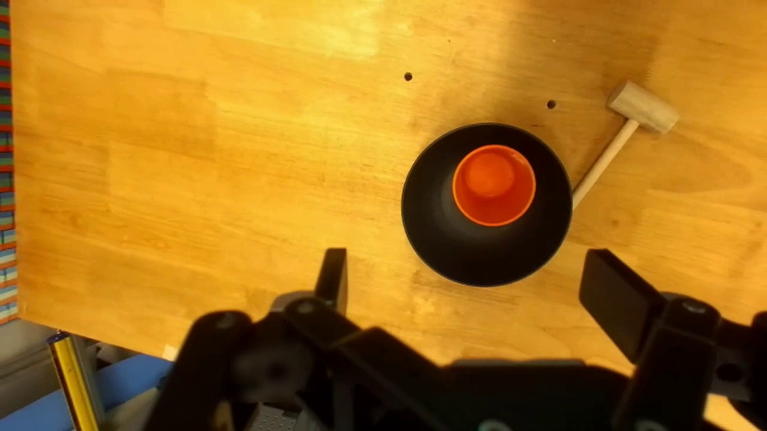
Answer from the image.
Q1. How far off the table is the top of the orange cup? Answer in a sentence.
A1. The top of the orange cup is 4.9 centimetres above the table.

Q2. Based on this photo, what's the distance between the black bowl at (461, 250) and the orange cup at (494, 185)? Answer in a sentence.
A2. Taking depth into account, the black bowl at (461, 250) and the orange cup at (494, 185) are 8.3 centimetres apart.

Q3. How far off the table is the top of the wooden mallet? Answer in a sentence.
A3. Measured up from the table, the highest point of the wooden mallet is at 3.0 centimetres.

